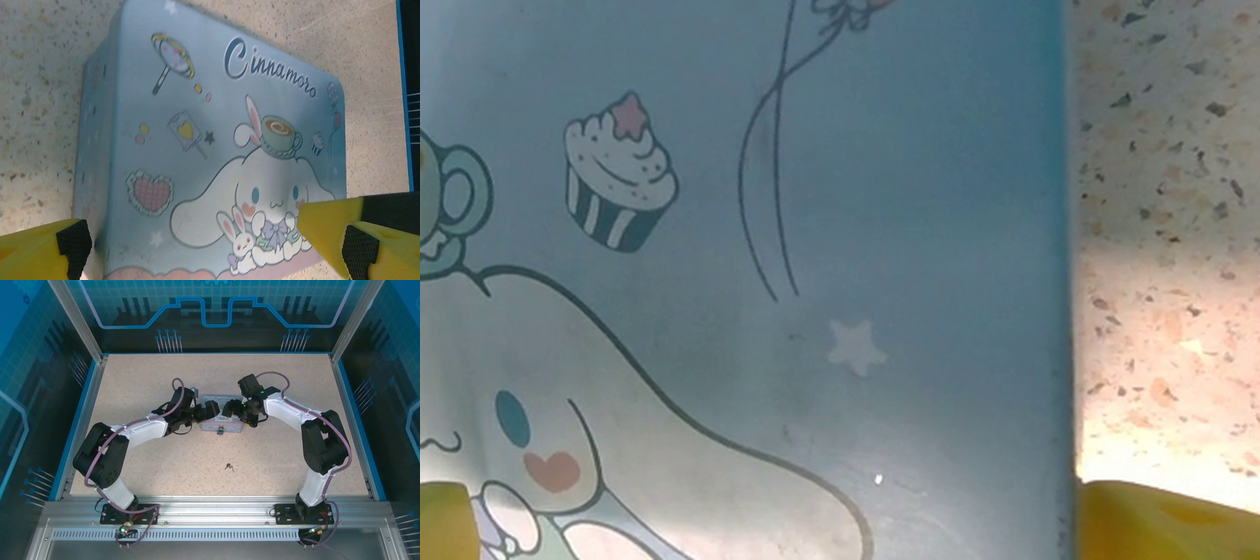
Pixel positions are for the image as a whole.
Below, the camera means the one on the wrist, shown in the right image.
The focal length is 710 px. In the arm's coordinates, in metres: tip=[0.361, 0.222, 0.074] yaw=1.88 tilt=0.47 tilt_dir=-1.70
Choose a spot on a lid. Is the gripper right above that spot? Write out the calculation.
Lid: at (905, 176)
Where the gripper would land: (771, 516)
Error right in the image ≈ 0.018 m
Error up in the image ≈ 0.047 m
Image right, in the arm's axes = (cos(yaw), sin(yaw)) = (cos(1.88), sin(1.88)) = (-0.304, 0.953)
Image up, in the arm's axes = (-sin(yaw), cos(yaw)) = (-0.953, -0.304)
Move = error right × image right + error up × image up = 0.018 × (-0.304, 0.953) + 0.047 × (-0.953, -0.304) = (-0.050, 0.003) m
Target = tip + move = (0.361, 0.222) + (-0.050, 0.003) = (0.311, 0.225) m
Distance to move = √((-0.050)² + 0.003²) = 0.050 m
Lined up (within 0.02 m)? 0.050 ≥ 0.02, so no
